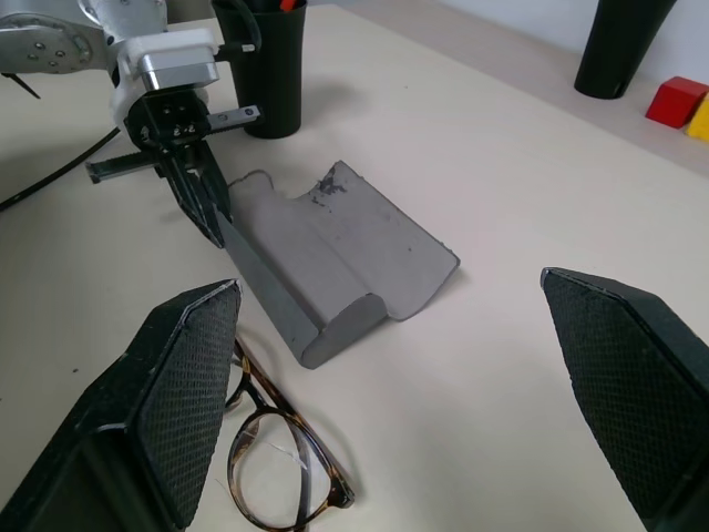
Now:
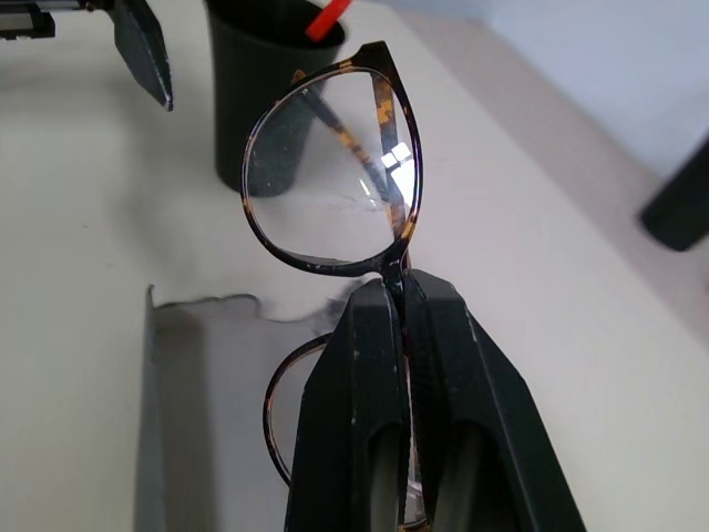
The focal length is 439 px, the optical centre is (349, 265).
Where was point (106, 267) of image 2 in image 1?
hidden
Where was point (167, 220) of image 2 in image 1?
[222, 161]
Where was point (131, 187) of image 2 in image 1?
hidden
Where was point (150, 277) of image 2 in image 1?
hidden
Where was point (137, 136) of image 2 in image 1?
hidden
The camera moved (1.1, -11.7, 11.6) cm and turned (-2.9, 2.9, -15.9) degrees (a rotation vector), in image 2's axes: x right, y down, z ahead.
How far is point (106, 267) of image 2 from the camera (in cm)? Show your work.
In image 1: hidden, so can't triangulate
Estimated depth: about 23.8 cm
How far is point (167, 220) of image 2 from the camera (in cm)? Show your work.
In image 1: (222, 161)
Lens distortion: small
Without the rotation = (222, 161) rotated by (2.9, -2.9, 15.9) degrees = (233, 101)
Shift in y = 101 - 220 = -119 px
Pixels from centre = 101 - 265 = -164 px
Depth = (focal length * move down - pixels from centre * move ahead) / shift = (439 * (-11.7) - (-164) * 11.6) / (-119) = (-5136.3 - (-1902.4)) / (-119) = -3233.9 / (-119) = 27.2 cm
